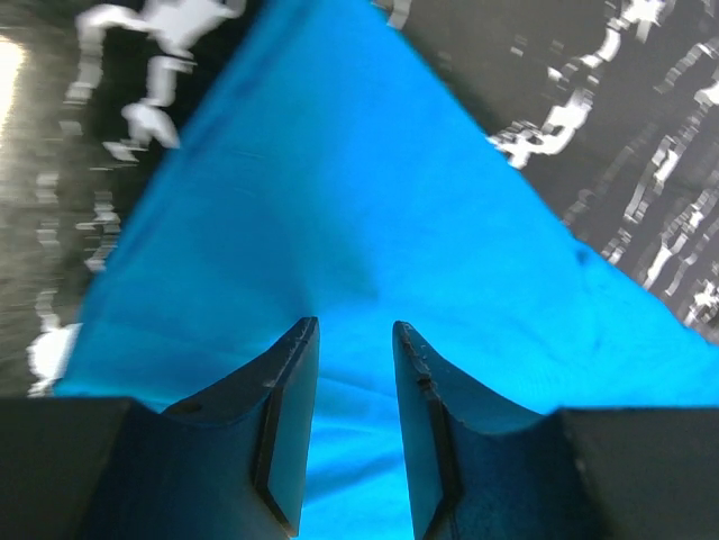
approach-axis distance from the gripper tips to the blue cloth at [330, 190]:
2 centimeters
